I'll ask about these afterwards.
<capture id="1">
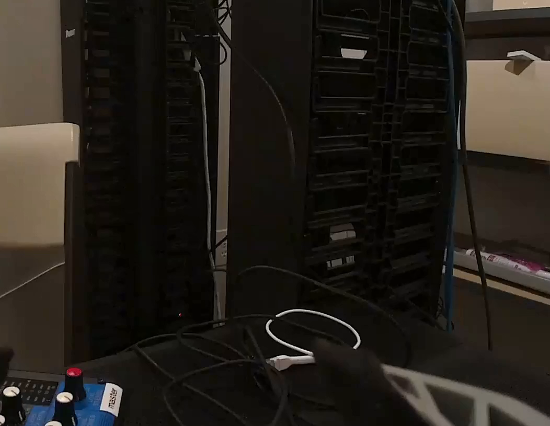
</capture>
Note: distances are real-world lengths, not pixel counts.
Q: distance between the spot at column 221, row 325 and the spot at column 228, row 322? 0.4in
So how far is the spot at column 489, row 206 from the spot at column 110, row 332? 48.1in
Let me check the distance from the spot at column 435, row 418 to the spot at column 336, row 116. 21.2in
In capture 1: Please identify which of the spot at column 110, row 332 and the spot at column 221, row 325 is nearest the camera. the spot at column 221, row 325
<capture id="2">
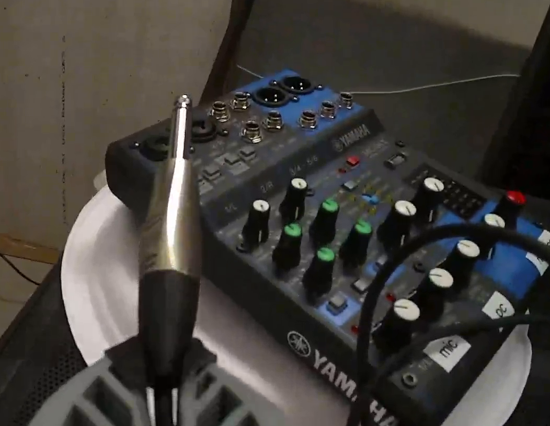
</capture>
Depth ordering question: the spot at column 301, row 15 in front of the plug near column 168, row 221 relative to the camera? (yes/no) no
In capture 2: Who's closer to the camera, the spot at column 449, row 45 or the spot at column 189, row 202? the spot at column 189, row 202
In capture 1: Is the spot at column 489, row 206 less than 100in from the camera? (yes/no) yes
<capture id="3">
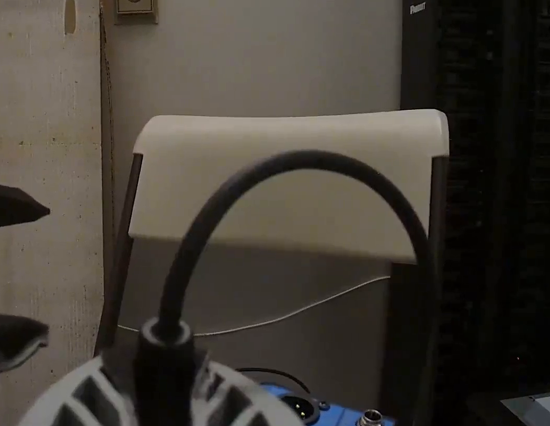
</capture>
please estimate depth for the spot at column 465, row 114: 38.5in
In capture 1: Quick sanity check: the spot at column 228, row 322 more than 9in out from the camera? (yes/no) yes
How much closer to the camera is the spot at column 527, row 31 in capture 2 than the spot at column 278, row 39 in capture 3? 13.4in
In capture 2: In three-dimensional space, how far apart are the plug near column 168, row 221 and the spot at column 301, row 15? 42.2in
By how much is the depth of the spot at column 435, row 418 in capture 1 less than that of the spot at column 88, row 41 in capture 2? 35.2in
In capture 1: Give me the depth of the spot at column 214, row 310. 58.1in
